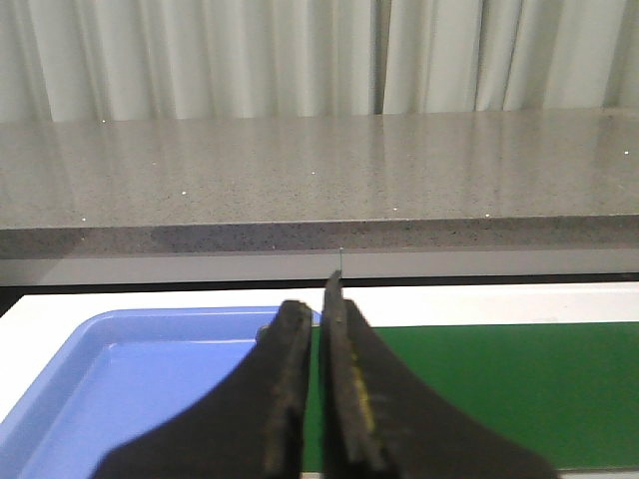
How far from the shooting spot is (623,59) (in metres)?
1.121

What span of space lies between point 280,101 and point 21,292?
720mm

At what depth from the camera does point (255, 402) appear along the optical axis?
0.239 ft

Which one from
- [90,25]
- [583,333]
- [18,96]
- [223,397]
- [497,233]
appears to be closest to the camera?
[223,397]

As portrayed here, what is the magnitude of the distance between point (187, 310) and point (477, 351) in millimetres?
306

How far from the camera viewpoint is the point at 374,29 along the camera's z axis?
1088 millimetres

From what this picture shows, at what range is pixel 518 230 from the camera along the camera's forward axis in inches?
23.54

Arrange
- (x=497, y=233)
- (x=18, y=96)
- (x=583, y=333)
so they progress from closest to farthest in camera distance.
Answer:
(x=583, y=333) → (x=497, y=233) → (x=18, y=96)

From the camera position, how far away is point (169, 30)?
1.088 metres

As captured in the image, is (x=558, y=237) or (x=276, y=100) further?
(x=276, y=100)

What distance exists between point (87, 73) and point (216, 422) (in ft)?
4.185

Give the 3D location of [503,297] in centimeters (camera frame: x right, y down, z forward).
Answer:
(22.6, 9.9, 60.7)

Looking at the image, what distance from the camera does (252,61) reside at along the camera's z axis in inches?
43.86

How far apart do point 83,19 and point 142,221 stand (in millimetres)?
730

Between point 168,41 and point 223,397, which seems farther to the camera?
point 168,41

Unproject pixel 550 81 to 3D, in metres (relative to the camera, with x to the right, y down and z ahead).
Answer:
(0.540, -0.319, 1.158)

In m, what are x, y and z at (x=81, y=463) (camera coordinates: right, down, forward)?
(-0.192, 0.198, 0.397)

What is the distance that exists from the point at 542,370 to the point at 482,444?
0.366 m

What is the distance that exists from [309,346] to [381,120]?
1055mm

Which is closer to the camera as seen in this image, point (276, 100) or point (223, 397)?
point (223, 397)

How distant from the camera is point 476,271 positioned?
62.5 centimetres

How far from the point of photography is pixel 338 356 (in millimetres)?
90

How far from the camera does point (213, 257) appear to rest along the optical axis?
0.623 meters
